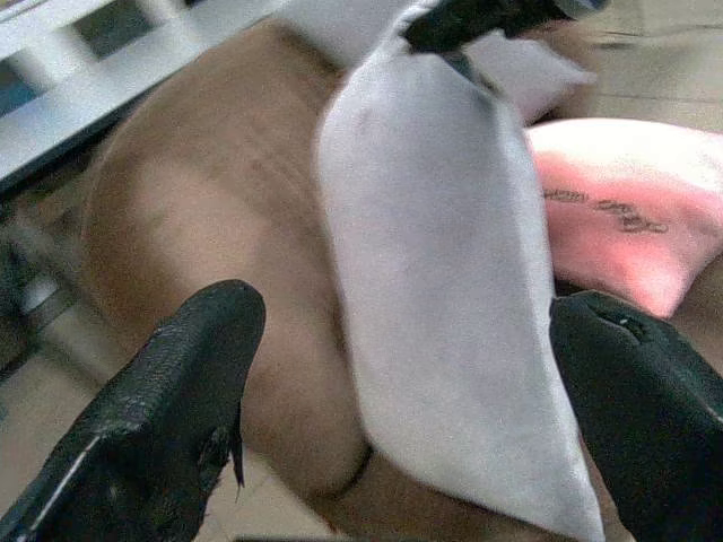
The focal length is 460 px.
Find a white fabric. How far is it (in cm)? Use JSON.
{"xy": [433, 198], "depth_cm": 34.9}
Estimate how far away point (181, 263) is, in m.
0.466
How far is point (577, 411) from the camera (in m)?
0.091
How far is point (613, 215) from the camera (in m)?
0.451
